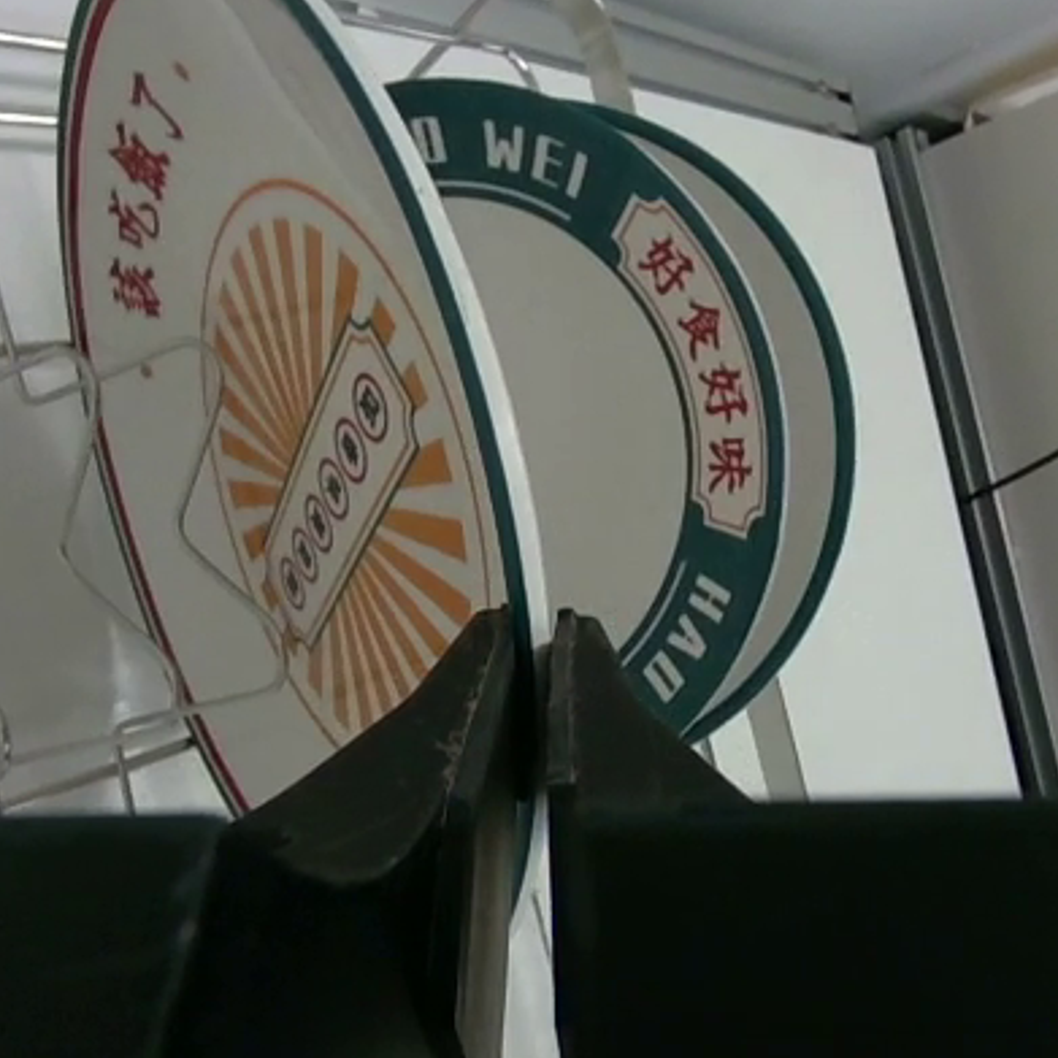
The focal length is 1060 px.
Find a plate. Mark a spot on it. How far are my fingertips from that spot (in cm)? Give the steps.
Where the fingertips would meet: pixel (535, 636), depth: about 14.9 cm
Plate: pixel (631, 339), depth: about 24.2 cm
Ahead = object depth - fingertip depth = 24.2 - 14.9 = 9.3 cm
Right of the fingertips: about 1.8 cm
Down from the fingertips: about -5.6 cm
Distance = sqrt(ahead^2 + right^2 + down^2) = sqrt(9.3^2 + 1.8^2 + (-5.6)^2) = 11.0 cm
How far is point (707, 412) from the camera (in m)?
0.236
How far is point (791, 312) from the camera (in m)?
0.248
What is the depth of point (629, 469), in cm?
24.7
